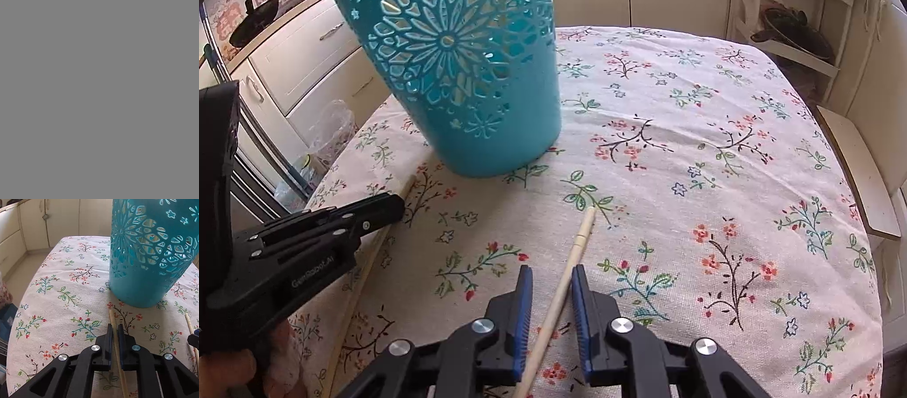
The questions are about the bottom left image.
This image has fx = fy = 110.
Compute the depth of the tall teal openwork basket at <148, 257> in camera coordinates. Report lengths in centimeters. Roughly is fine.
8 centimeters
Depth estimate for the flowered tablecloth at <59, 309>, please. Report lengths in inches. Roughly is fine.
6 inches
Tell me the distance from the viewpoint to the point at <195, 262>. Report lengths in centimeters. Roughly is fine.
62 centimeters
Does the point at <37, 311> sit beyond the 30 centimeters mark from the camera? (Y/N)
N
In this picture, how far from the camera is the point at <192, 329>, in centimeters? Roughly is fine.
12 centimeters
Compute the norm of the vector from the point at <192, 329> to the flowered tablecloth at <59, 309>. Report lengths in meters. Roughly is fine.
0.22 meters
